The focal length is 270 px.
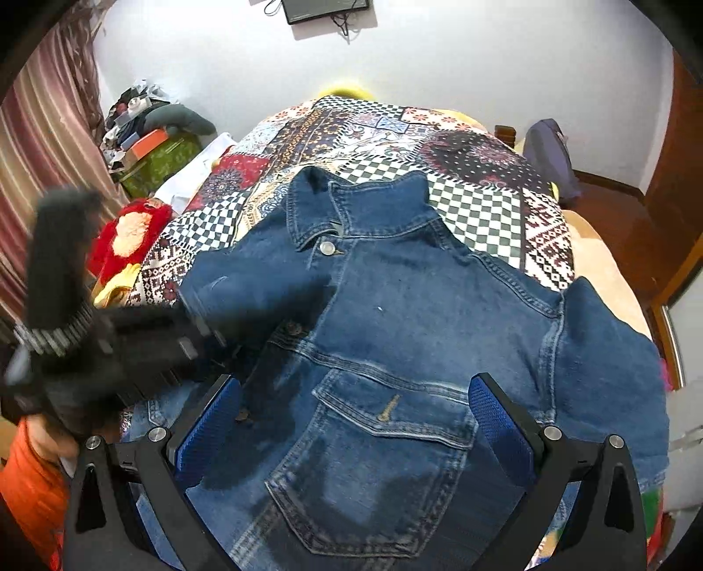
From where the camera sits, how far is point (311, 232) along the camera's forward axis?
30.8 centimetres

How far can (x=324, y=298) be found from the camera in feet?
0.91

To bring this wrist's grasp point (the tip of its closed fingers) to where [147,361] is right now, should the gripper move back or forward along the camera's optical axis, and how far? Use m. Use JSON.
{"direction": "back", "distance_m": 0.032}

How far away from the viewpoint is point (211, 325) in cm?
15.6

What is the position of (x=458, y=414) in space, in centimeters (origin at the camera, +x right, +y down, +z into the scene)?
(7.9, 9.0, 17.8)

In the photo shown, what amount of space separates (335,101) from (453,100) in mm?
881

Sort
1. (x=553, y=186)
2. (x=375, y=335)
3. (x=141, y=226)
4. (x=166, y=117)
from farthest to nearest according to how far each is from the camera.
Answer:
1. (x=166, y=117)
2. (x=141, y=226)
3. (x=553, y=186)
4. (x=375, y=335)

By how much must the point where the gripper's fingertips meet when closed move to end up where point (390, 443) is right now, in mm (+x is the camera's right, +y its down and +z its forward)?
(25, 71, 44)

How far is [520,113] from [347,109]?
3.752 feet

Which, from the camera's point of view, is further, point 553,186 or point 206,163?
point 206,163

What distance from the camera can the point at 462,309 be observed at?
9.63 inches

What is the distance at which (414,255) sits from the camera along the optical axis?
28.6 centimetres

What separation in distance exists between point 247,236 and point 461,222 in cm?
29.8

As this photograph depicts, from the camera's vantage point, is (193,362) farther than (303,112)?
No

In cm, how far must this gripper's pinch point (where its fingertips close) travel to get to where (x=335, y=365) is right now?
11.1

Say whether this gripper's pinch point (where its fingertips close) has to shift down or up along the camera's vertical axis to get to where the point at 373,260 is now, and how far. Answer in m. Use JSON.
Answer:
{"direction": "up", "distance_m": 0.074}

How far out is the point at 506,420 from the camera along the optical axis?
2.97 inches

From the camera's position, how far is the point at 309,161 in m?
0.44

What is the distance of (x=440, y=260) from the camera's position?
27.7 cm

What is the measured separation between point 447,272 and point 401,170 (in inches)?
7.85

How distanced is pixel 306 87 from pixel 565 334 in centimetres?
156.4

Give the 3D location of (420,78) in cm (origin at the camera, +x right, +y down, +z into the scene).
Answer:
(33.5, -110.4, 101.1)

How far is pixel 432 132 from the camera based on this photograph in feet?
1.70

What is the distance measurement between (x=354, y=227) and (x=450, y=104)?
1.32 metres

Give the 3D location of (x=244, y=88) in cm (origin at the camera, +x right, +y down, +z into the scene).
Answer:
(-63.5, -119.7, 112.0)

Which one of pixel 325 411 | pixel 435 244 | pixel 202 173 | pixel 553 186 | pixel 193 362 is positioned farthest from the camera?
pixel 202 173
